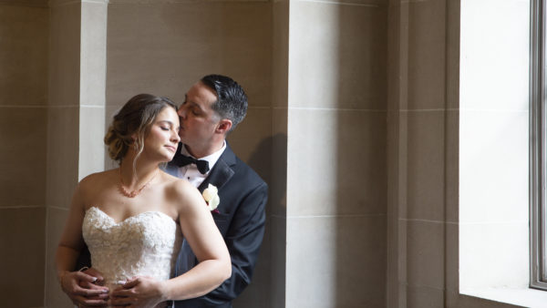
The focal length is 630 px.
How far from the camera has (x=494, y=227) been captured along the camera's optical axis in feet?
8.86

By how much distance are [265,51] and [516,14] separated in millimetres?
1102

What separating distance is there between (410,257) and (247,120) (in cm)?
95

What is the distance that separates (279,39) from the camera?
284 centimetres

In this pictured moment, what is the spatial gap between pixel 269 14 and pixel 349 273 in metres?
1.25

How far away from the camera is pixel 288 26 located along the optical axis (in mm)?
2746

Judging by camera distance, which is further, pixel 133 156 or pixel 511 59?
pixel 511 59

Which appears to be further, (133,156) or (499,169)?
(499,169)

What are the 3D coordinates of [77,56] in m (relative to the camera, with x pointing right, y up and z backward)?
(-0.86, 0.42, -2.76)

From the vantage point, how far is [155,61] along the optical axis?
284 centimetres

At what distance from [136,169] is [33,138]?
3.65ft

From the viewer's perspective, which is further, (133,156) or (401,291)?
(401,291)

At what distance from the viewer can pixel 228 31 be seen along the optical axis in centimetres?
288

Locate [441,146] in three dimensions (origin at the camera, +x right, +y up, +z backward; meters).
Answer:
(0.71, 0.03, -2.67)

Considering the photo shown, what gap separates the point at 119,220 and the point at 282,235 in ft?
3.24

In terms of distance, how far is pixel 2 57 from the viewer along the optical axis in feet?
9.34

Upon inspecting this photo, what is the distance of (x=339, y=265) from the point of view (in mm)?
2869

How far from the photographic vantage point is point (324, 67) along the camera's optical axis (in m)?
2.80

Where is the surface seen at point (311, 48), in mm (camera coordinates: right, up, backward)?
(167, 464, -2777)

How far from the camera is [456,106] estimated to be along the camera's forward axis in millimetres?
2625

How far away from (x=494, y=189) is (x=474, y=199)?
0.37 ft
